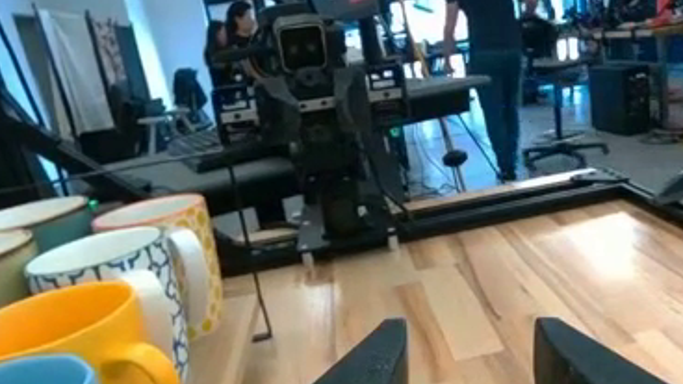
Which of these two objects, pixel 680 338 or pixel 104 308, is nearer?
pixel 104 308

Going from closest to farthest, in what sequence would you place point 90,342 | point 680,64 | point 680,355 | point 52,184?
point 90,342
point 680,355
point 52,184
point 680,64

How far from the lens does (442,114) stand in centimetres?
119.8

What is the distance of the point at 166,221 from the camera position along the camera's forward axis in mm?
462

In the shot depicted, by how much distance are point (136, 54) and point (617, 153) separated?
421.6 cm

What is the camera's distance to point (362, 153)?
742 millimetres

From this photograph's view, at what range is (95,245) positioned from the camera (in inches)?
16.32

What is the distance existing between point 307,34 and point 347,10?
0.65m

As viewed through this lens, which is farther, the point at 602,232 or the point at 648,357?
the point at 602,232

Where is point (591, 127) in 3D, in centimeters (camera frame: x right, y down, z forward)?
(228.4, -60.0, 531.7)

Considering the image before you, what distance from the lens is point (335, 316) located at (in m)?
0.59

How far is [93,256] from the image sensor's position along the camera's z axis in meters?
0.38

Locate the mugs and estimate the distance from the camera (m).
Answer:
(65,345), 0.284 m

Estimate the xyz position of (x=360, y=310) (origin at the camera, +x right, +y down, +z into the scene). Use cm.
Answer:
(2.0, 11.7, 58.7)

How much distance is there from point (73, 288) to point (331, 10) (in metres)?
1.02

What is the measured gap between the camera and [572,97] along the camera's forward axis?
5993 mm

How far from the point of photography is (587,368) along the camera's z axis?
0.08 metres

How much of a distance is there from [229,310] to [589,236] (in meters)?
0.40
